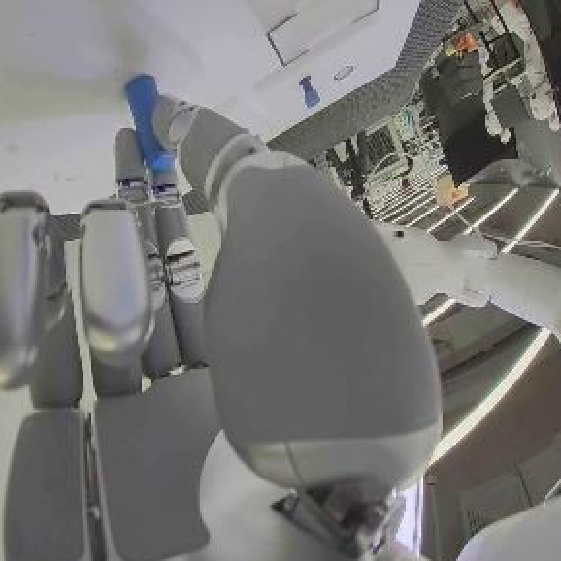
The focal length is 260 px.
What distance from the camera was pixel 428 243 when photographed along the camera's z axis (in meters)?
0.431

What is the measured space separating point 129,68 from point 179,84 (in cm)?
3.5

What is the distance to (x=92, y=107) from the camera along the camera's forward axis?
98mm

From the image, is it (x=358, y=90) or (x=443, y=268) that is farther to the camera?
(x=443, y=268)

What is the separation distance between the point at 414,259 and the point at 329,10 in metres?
0.372

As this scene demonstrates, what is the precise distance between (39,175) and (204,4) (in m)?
0.152

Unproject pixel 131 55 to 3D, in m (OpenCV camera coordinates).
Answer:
(-0.066, -0.080, 0.085)

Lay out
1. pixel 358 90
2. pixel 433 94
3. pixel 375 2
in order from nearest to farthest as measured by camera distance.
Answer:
pixel 375 2, pixel 358 90, pixel 433 94

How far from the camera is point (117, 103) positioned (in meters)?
0.107

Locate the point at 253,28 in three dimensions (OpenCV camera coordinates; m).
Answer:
(-0.011, -0.113, 0.118)

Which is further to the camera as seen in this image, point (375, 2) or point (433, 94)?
point (433, 94)

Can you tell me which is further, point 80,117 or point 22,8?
point 80,117

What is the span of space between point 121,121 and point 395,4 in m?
0.216

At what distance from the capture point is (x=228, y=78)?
15.5 cm

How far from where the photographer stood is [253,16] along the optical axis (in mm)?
109

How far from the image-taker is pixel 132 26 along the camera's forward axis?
0.241 ft

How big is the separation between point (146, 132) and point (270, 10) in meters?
0.078

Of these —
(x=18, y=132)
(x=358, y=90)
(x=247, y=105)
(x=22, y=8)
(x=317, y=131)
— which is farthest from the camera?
(x=317, y=131)

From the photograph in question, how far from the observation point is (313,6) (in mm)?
101

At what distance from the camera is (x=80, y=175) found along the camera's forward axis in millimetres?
165

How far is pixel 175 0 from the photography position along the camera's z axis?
0.251 ft

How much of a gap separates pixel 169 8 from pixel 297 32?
0.228 feet

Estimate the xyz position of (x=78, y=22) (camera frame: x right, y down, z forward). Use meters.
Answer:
(-0.073, -0.075, 0.056)
